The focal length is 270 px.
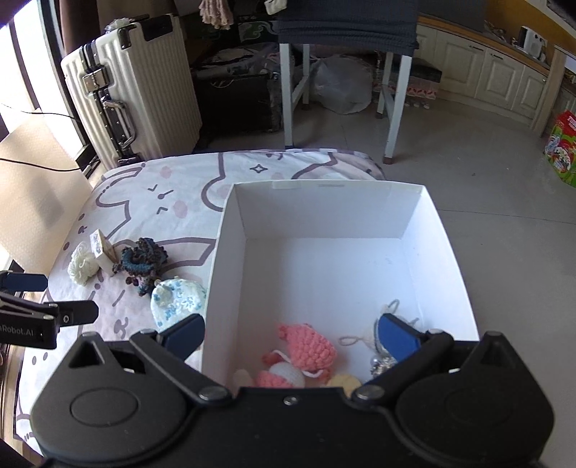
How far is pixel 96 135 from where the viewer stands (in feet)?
1.734

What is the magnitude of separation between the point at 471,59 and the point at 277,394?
1.807 meters

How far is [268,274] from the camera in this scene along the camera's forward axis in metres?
0.387

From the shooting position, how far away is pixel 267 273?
15.29 inches

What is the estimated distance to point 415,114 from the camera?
3.540 ft

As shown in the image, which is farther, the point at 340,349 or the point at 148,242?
the point at 148,242

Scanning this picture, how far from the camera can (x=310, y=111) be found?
1.070 meters

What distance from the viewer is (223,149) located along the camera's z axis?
90.0cm

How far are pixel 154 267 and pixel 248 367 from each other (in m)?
0.200

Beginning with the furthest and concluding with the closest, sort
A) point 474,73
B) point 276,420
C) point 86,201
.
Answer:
1. point 474,73
2. point 86,201
3. point 276,420

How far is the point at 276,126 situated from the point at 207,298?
0.855 metres

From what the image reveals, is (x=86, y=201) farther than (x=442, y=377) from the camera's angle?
Yes

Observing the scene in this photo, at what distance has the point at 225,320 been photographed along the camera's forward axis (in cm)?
28.9

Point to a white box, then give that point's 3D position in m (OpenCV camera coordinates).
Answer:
(323, 201), at (0.040, -0.066, 0.363)

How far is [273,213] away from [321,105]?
96.0 cm

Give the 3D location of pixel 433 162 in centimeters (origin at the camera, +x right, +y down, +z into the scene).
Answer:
(50.5, -31.4, 84.0)

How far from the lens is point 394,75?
0.980m

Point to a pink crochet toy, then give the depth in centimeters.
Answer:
(305,347), 28.1 centimeters

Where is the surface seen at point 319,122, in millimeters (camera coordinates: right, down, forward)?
(100, -521, 1006)
